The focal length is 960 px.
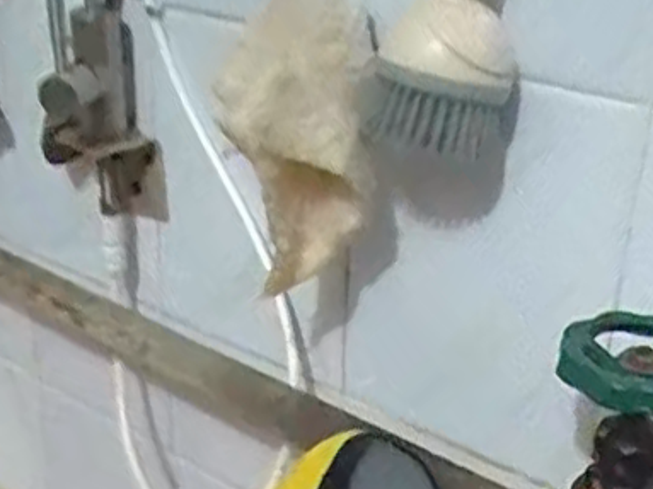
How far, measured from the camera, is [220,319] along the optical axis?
25.44 inches

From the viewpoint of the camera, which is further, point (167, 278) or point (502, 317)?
point (167, 278)

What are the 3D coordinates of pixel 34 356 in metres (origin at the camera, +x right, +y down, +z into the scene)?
(-0.249, 0.096, 0.827)

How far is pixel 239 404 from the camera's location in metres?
0.501

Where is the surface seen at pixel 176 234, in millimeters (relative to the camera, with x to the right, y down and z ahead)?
(-94, -6, 606)

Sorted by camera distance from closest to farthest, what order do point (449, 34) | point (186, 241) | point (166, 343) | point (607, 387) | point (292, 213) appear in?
point (607, 387) → point (449, 34) → point (292, 213) → point (166, 343) → point (186, 241)

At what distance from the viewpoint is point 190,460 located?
67.0cm

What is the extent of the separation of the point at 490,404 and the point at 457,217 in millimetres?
98

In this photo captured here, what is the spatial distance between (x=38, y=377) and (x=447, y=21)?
582 millimetres

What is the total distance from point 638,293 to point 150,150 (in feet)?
0.986

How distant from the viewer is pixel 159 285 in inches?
24.82

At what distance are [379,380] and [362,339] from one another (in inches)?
1.01

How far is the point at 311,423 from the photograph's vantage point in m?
0.493

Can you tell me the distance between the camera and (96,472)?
94.2 cm

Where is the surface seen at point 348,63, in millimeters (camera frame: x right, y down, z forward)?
(10, -78, 419)

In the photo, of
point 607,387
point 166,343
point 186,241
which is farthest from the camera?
point 186,241

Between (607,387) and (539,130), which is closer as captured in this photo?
(607,387)

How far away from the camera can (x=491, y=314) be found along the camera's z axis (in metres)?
0.468

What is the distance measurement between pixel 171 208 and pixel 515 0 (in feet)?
0.863

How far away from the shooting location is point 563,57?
0.402 meters

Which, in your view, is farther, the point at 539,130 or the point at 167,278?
the point at 167,278

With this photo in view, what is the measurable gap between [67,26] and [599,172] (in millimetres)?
296

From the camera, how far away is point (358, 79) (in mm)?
421
